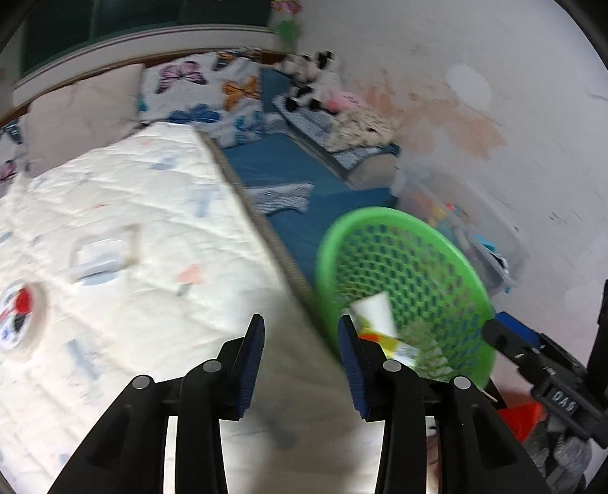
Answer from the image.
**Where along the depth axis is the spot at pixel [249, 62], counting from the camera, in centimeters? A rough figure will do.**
84 centimeters.

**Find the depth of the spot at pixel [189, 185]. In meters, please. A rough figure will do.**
0.28 meters.

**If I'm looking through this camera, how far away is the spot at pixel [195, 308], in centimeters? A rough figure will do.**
18 centimeters.

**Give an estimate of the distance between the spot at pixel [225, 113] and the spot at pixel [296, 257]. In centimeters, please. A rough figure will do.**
74 centimeters.

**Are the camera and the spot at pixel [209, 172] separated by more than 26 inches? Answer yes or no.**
No.

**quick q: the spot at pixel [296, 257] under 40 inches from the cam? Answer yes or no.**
Yes.

